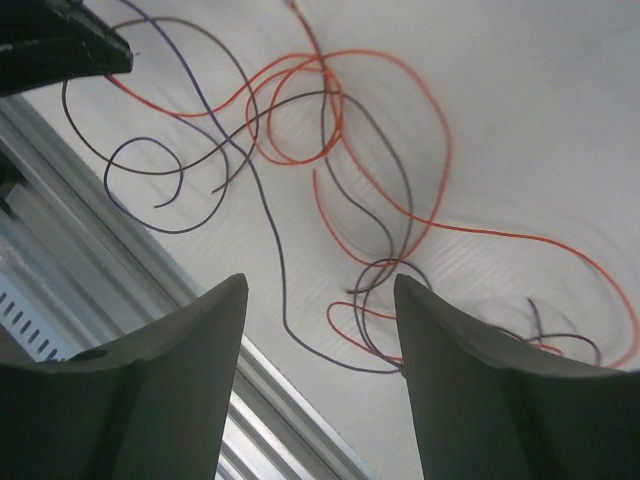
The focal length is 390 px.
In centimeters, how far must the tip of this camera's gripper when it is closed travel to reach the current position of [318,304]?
13.5

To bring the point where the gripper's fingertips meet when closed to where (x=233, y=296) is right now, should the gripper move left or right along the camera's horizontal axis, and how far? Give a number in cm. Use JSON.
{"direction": "left", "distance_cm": 2.8}

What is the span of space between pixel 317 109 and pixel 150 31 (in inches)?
5.46

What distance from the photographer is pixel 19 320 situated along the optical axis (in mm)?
336

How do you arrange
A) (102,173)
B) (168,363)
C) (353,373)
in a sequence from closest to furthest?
(168,363), (353,373), (102,173)

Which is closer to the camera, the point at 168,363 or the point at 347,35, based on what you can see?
the point at 168,363

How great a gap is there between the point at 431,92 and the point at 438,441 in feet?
0.707

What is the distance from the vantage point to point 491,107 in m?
0.243

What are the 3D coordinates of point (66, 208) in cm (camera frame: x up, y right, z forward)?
(3.0, -20.8, 31.5)

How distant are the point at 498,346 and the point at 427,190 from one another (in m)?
0.186

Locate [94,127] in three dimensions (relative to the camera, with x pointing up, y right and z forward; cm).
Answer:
(9.2, -17.7, 30.1)

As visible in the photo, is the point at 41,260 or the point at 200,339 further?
the point at 41,260

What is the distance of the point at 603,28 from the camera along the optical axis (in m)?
0.226

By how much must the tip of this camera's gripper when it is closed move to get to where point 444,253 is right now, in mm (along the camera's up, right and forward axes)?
(12, 83, 110)

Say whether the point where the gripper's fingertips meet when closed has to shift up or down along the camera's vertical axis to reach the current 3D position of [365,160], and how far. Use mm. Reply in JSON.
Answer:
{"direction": "up", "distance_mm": 74}

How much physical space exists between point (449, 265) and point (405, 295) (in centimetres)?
13.7

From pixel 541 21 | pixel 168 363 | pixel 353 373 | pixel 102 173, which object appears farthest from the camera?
pixel 102 173

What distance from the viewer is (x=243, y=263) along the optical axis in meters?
0.290

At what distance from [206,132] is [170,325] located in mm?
216

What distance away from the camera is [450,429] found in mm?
87

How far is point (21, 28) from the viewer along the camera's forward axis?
174mm

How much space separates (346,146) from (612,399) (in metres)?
0.236

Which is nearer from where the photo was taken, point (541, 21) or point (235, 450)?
point (541, 21)

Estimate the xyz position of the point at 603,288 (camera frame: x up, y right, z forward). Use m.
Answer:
(-0.027, 0.177, 0.242)

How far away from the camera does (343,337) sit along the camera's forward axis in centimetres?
28.1

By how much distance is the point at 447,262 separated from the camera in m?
0.259

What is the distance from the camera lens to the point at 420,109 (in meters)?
0.251
